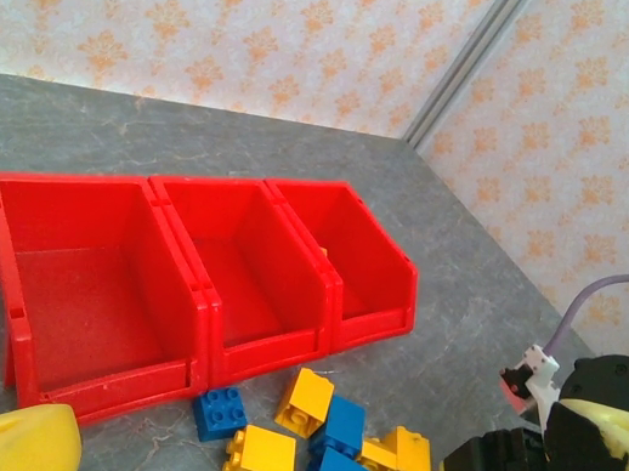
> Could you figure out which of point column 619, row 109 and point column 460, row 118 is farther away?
point column 460, row 118
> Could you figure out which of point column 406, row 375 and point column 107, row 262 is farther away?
point column 406, row 375
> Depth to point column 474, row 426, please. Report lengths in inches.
19.0
